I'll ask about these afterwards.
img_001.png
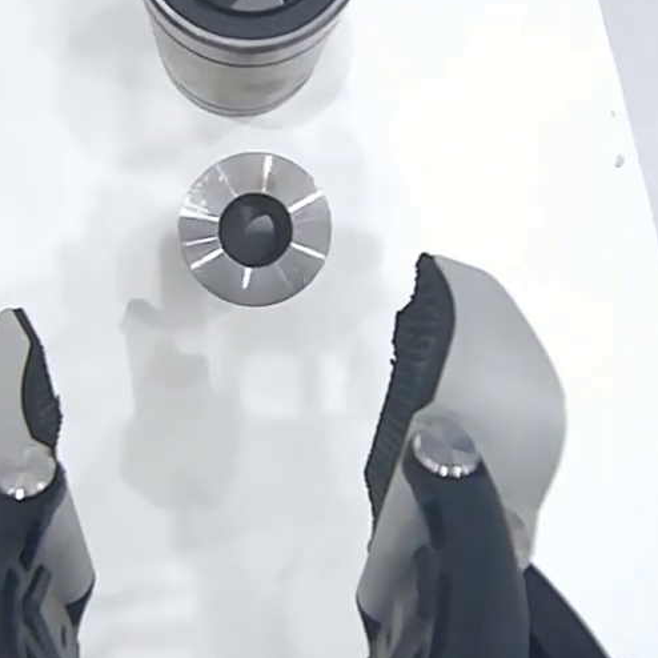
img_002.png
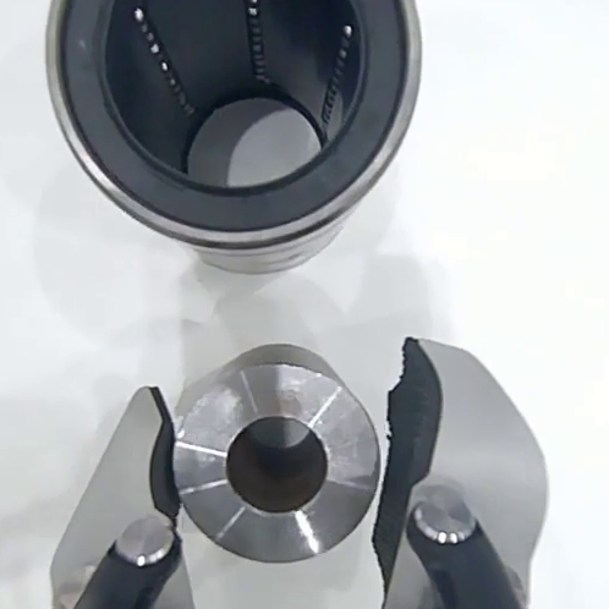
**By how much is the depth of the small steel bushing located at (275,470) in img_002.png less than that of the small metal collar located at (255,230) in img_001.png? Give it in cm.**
5.0 cm.

